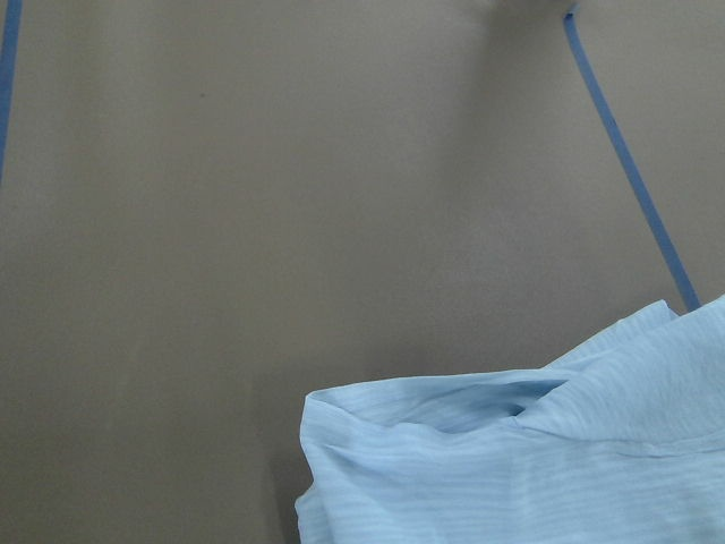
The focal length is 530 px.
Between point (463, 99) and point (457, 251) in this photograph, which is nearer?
point (457, 251)

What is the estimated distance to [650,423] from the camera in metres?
0.277

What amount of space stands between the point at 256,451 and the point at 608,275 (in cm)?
22.7

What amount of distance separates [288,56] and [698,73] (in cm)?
31.4

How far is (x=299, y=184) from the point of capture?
1.057 feet

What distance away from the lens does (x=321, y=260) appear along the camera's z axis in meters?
0.303

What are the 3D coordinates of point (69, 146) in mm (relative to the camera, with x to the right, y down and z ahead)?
(-176, -77, 315)

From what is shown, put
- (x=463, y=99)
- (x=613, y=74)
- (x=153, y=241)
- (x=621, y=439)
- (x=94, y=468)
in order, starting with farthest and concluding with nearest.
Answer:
(x=613, y=74)
(x=463, y=99)
(x=153, y=241)
(x=621, y=439)
(x=94, y=468)

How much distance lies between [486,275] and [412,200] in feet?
0.213

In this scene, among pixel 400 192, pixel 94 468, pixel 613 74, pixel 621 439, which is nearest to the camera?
pixel 94 468

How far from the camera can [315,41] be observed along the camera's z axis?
37.3 cm

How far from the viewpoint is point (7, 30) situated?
0.346 metres

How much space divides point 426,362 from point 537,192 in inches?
5.46

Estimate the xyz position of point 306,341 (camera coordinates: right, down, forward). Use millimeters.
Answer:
(-30, 36, 282)

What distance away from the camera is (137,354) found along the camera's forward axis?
0.884 ft

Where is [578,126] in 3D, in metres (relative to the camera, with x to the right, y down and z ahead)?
(0.150, -0.104, 0.367)

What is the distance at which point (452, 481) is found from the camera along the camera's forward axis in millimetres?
252

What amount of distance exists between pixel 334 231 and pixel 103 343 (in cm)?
13.8

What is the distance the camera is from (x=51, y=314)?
273 millimetres

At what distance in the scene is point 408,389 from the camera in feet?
0.863

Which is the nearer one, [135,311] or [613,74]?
[135,311]

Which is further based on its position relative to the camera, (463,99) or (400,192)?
(463,99)

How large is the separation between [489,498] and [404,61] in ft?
0.944
